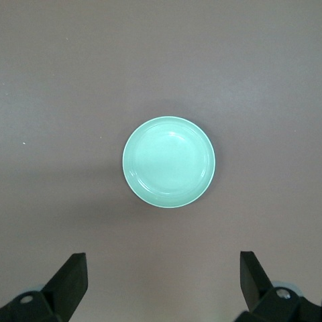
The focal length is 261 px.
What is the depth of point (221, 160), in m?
0.573
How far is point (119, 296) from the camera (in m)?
0.624
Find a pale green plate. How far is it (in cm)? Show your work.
Position in the image: (168, 161)
Opposite edges: (136, 129), (201, 194)
Size in the image = sqrt((201 - 136)^2 + (194 - 129)^2) = 92 px
Physical size ≈ 19.8 cm
Depth = focal length * physical size / size in the image = 261 * 19.8 / 92 = 56.2 cm
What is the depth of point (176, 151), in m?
0.569
